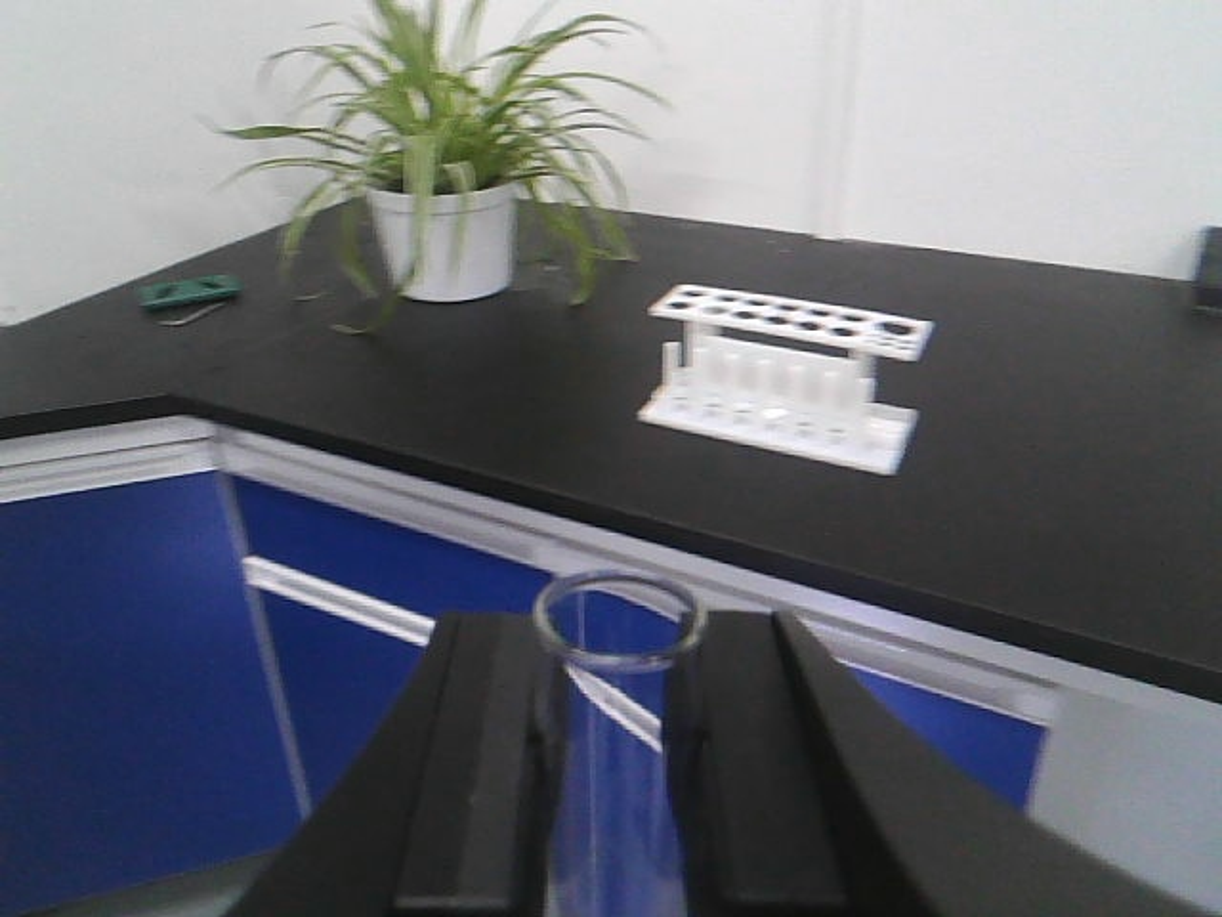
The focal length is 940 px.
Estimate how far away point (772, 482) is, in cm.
74.0
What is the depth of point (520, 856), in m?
0.074
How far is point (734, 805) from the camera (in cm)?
8.2
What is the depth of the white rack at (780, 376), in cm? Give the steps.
Physical span ≈ 13.1 cm
Endpoints: (768, 447), (794, 301)
Span in pixels = √((794 - 768)² + (447 - 301)²) = 148 px
Depth = focal length · physical span / span in pixels = 940 · 13.1 / 148 = 83.2 cm
